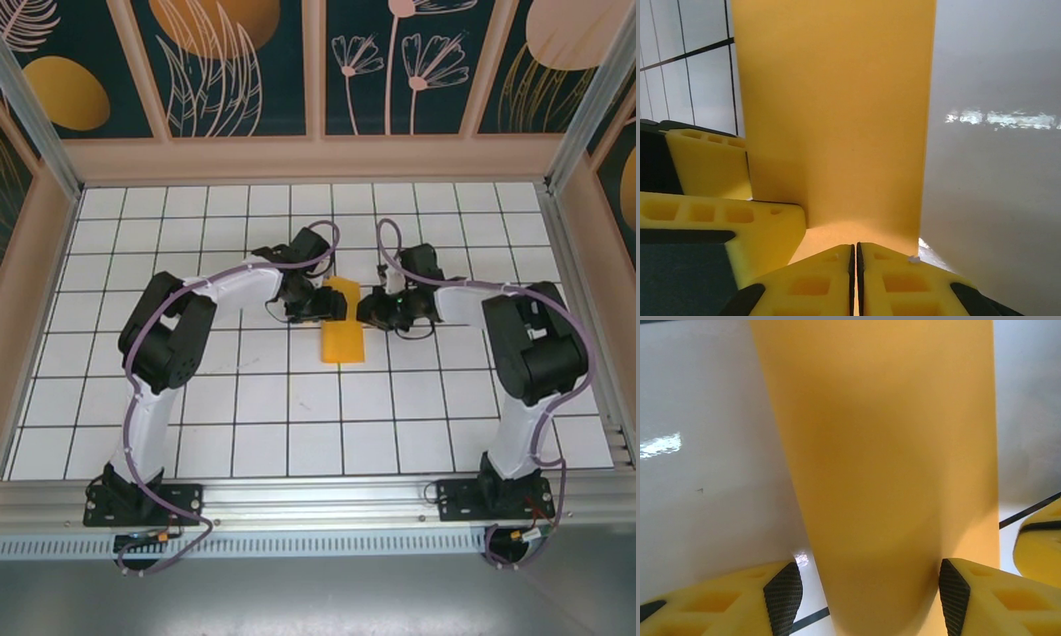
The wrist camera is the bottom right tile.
1. Could you estimate how far the paper at (878, 439) is from the camera? In centimeters, please. Tell me briefly.
It's 8.5 cm away.
2. What would it take, sideways and vertically, for the arm to point at the paper at (878, 439)? In centimeters, please. Tell me briefly.
0.3 cm right and 4.2 cm up, roughly.
